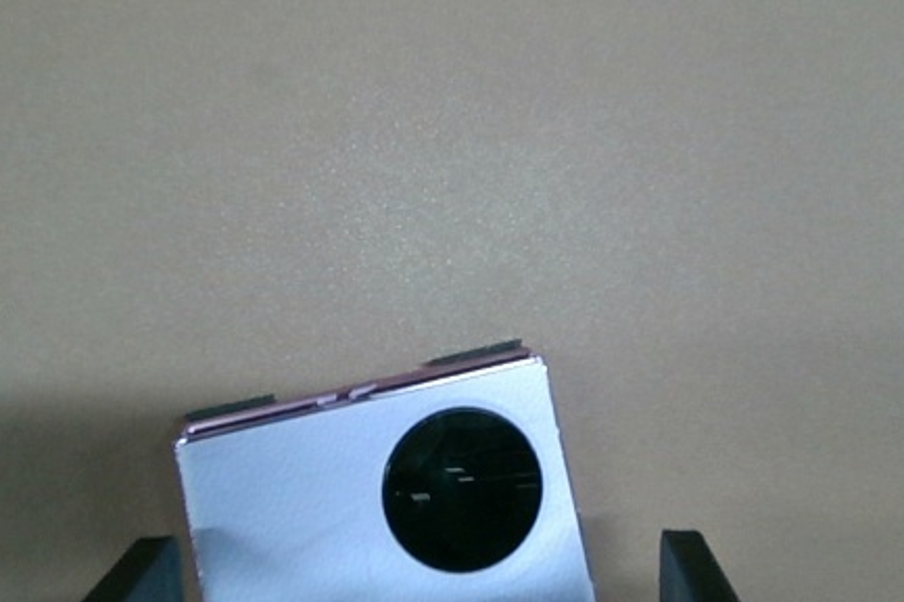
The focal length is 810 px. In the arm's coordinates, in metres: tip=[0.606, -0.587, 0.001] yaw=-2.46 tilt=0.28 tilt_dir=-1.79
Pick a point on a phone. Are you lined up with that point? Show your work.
Phone: at (397, 588)
Spot straight below the gripper: (425, 549)
Error right in the image ≈ -0.007 m
Error up in the image ≈ -0.004 m
Image right, in the arm's axes = (cos(yaw), sin(yaw)) = (cos(-2.46), sin(-2.46)) = (-0.777, -0.630)
Image up, in the arm's axes = (-sin(yaw), cos(yaw)) = (0.630, -0.777)
Move = error right * image right + error up * image up = -0.007 * (-0.777, -0.630) + (-0.004) * (0.630, -0.777) = (0.003, 0.008) m
New position = tip + move = (0.606, -0.587) + (0.003, 0.008) = (0.609, -0.579) m
Length of the move = sqrt(0.003^2 + 0.008^2) = 0.009 m
Lined up (within 0.02 m)? 0.009 < 0.02, so yes
